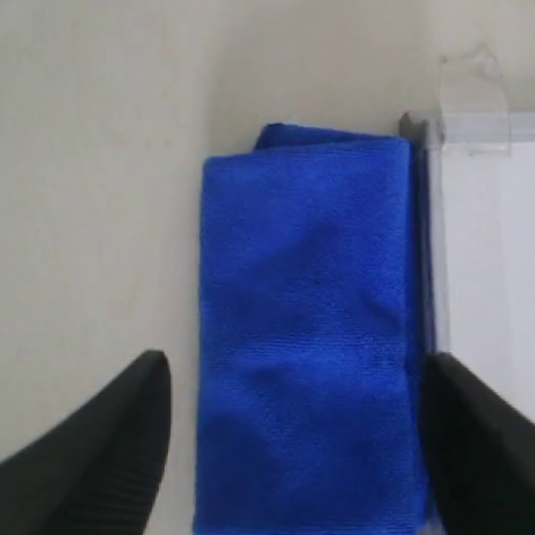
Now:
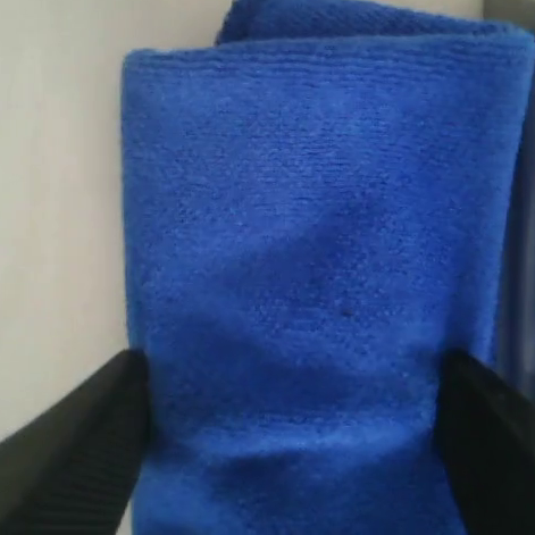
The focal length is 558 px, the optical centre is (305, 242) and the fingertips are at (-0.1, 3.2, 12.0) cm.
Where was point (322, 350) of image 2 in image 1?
[304, 303]
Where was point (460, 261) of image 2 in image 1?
[379, 254]
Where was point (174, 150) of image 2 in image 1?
[230, 204]
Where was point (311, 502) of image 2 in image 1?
[300, 394]
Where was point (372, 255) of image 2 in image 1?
[331, 252]
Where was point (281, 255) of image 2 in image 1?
[283, 254]
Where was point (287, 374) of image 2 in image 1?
[285, 317]
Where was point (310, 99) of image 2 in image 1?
[299, 174]
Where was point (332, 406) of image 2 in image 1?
[309, 334]
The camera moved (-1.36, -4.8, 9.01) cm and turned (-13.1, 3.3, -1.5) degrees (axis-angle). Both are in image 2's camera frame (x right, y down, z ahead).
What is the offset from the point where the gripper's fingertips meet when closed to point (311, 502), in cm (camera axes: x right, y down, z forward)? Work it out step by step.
Match in image 1: (300, 394)
Lens distortion: small
With the camera's turn undone = (300, 394) rotated by (13.1, -3.3, 1.5) degrees = (266, 262)
Shift in y = 262 - 502 = -240 px
Pixels from centre = 262 - 242 = 20 px
Depth = (focal length · move down - pixels from centre · move ahead) / shift = (558 · (-4.8) - 20 · 9.01) / (-240) = (-2678.4 - 180.2) / (-240) = -2858.6 / (-240) = 11.9 cm
Right of the camera = (x - centre x) · depth / focal length = (311 - 305) · 11.9 / 558 = 0.1 cm
Down from the camera = (y - centre y) · depth / focal length = (502 - 242) · 11.9 / 558 = 5.5 cm
Offset = (right, down, depth) - fingertips = (0.1, 5.5, 11.9) - (-0.1, 3.2, 12.0) = (0.2, 2.3, -0.1) cm
Between the fingers? no
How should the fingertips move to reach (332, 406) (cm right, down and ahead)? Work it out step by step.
Match in image 1: (309, 334)
Lens distortion: small
With the camera's turn undone = (309, 334) rotated by (13.1, -3.3, 1.5) degrees = (276, 205)
Shift in y = 205 - 406 = -201 px
Pixels from centre = 205 - 242 = -37 px
Depth = (focal length · move down - pixels from centre · move ahead) / shift = (558 · (-4.8) - (-37) · 9.01) / (-201) = (-2678.4 - (-333.37)) / (-201) = -2345.03 / (-201) = 11.7 cm
Right of the camera = (x - centre x) · depth / focal length = (332 - 305) · 11.7 / 558 = 0.6 cm
Down from the camera = (y - centre y) · depth / focal length = (406 - 242) · 11.7 / 558 = 3.4 cm
Offset = (right, down, depth) - fingertips = (0.6, 3.4, 11.7) - (-0.1, 3.2, 12.0) = (0.7, 0.2, -0.3) cm
Between the fingers? yes
